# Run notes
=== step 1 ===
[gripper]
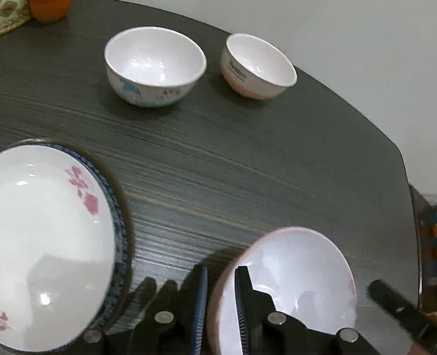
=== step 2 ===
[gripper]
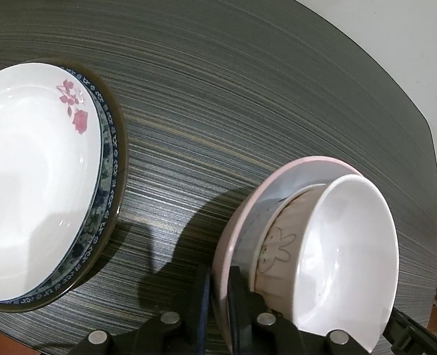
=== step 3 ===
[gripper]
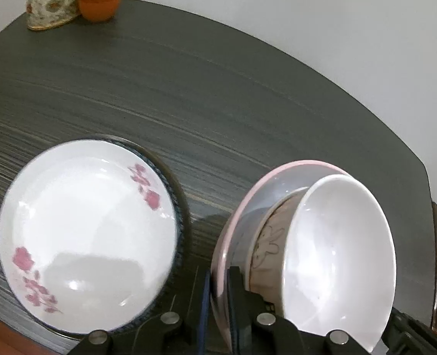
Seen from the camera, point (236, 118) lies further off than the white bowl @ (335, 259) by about 0.16 m.
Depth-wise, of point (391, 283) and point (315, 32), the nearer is point (391, 283).
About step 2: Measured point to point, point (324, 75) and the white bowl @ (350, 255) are 0.25 m apart.
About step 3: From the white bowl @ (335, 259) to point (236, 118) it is 0.22 m.
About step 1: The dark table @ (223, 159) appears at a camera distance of 0.27 m.
